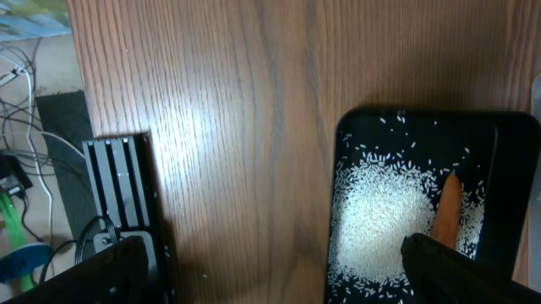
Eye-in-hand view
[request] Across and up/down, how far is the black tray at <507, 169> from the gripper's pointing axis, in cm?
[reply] right by 24.1, down by 6.5
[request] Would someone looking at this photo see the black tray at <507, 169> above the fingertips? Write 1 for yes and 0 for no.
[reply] 1
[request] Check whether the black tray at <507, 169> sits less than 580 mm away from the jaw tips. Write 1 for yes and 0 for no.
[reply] 1
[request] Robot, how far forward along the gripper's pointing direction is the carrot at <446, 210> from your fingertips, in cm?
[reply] 16.2
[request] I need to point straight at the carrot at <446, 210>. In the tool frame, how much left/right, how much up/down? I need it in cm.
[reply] right by 18.5, down by 11.0
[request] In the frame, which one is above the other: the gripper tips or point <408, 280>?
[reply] the gripper tips
